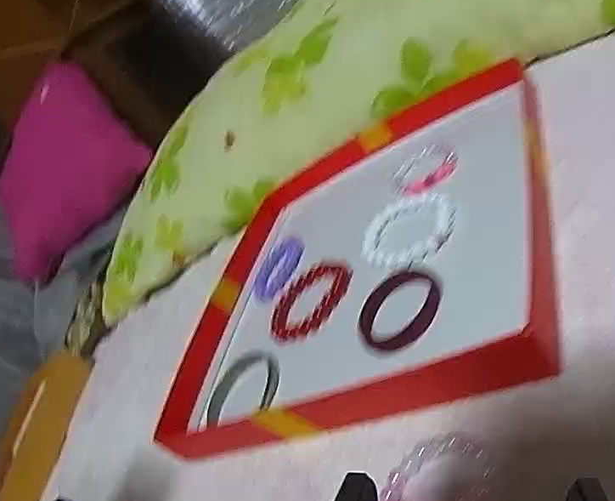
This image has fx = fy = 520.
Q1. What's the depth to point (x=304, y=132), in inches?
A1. 20.1

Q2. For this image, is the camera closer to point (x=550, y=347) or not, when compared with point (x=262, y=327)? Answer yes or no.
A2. Yes

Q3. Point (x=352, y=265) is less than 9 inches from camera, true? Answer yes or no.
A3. No

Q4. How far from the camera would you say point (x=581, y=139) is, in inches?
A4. 11.1

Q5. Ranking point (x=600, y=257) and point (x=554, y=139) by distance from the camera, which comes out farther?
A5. point (x=554, y=139)

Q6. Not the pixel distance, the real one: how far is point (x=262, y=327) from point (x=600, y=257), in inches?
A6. 9.4

